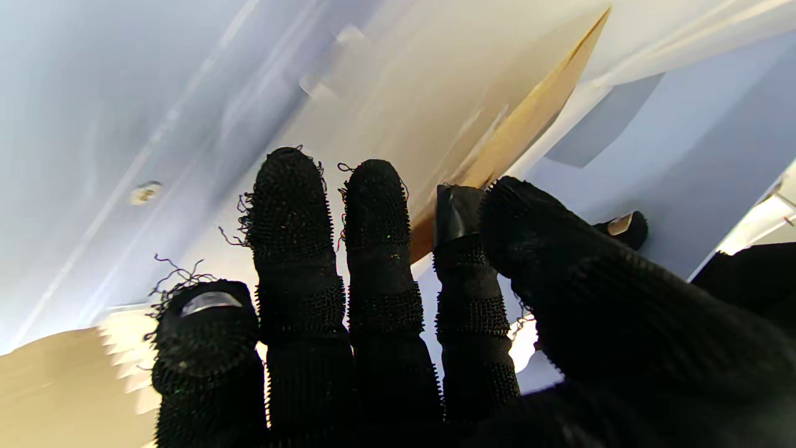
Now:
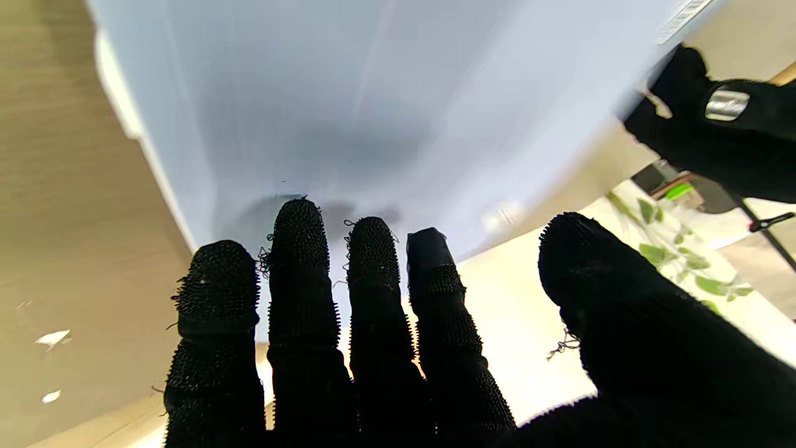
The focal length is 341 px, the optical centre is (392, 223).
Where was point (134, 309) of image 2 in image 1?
out of view
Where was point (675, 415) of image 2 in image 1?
on the gripper
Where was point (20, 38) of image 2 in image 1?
out of view
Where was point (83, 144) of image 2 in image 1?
out of view
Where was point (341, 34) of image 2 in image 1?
out of view
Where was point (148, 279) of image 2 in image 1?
out of view
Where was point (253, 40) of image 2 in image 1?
out of view
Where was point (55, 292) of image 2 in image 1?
out of view
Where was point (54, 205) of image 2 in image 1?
out of view
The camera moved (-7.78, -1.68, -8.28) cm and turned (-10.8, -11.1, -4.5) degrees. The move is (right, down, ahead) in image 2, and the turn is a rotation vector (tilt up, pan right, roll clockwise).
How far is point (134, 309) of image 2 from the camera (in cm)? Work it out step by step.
In image 1: out of view, so can't triangulate
Estimated depth ≈ 20.9 cm
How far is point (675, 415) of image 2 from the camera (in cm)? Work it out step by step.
In image 1: it moves with the camera, so can't triangulate
Estimated depth ≈ 4.5 cm
